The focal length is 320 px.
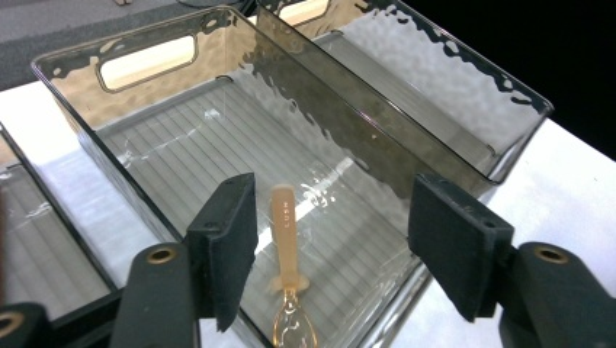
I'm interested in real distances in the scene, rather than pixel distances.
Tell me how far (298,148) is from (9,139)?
216 millimetres

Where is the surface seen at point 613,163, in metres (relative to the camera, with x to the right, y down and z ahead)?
(0.383, -0.014, 0.393)

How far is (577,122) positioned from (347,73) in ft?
1.92

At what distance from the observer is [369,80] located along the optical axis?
1.251 ft

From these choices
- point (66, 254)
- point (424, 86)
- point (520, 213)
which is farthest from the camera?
point (424, 86)

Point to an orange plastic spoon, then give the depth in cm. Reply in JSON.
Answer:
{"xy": [285, 239], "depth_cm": 23.3}

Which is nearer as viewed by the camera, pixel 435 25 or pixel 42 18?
pixel 435 25

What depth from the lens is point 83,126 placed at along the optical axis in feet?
0.58

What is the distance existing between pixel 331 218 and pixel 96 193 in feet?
0.59

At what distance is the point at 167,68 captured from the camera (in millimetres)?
275

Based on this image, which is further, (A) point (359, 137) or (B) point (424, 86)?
(B) point (424, 86)

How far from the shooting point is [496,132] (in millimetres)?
345

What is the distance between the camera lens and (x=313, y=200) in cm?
27.0

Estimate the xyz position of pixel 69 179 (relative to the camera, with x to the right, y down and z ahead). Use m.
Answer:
(-0.178, 0.004, 0.233)

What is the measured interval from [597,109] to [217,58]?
26.16 inches

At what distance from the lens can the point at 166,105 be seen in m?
0.29

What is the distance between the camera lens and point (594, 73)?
548 millimetres

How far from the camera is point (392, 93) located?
1.237ft
